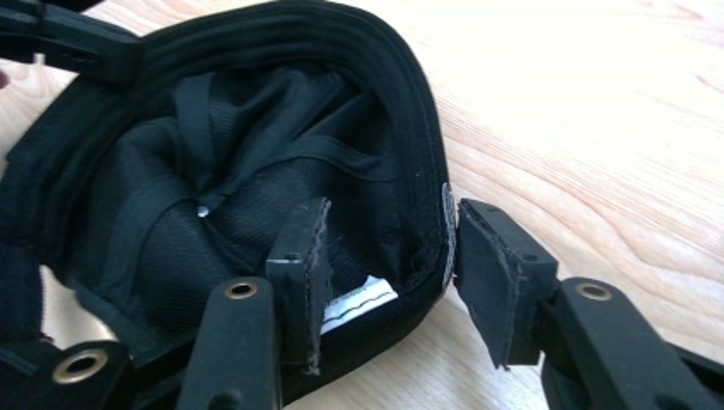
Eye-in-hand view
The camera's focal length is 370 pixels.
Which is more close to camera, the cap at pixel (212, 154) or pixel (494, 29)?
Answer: The cap at pixel (212, 154).
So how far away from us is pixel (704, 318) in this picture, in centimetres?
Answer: Approx. 12 centimetres.
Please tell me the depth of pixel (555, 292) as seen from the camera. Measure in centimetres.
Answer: Approx. 7 centimetres.
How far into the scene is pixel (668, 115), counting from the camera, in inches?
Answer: Approx. 7 inches.
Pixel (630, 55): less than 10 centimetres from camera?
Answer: No.
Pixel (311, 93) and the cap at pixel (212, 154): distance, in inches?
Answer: Approx. 2 inches.
